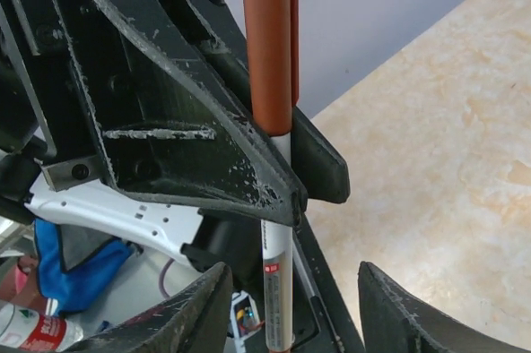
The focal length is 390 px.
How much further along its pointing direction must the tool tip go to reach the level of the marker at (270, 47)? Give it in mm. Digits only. 13
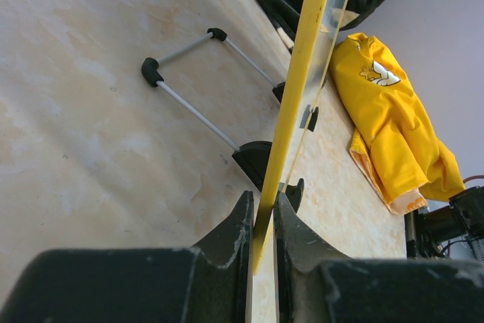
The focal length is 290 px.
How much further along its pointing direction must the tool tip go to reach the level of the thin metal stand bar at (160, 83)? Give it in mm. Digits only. 114
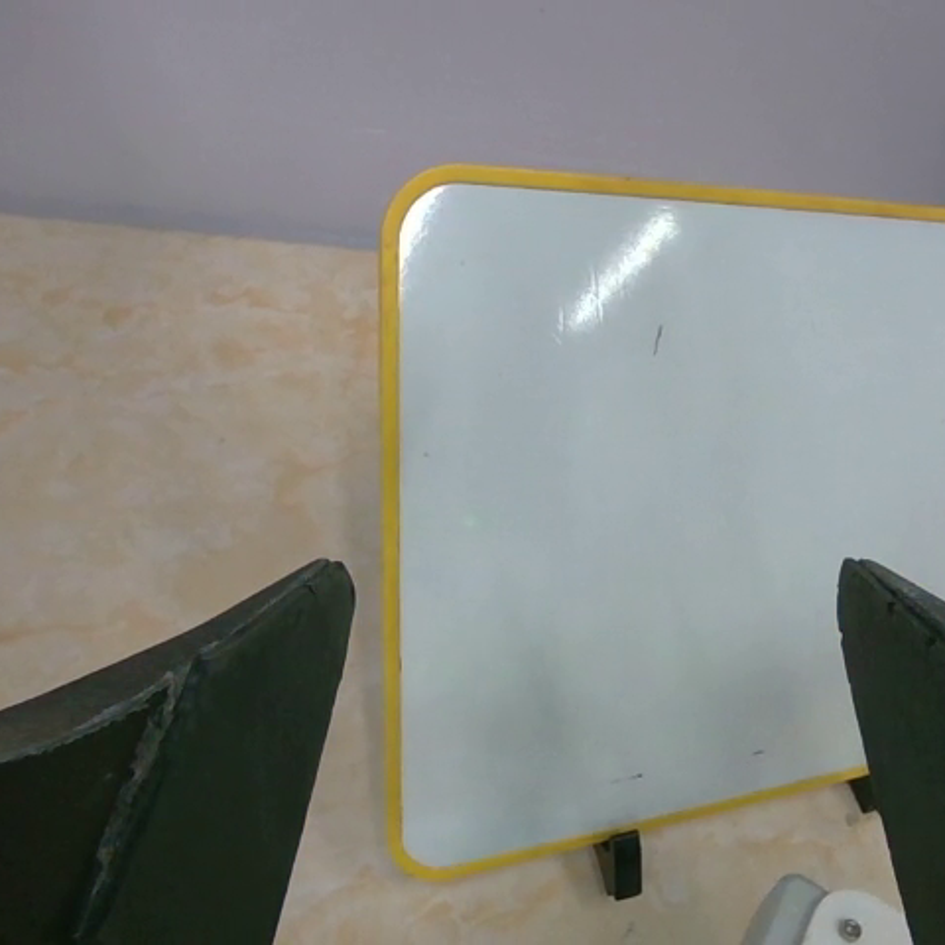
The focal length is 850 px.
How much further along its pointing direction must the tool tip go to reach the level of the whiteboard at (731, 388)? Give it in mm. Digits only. 165
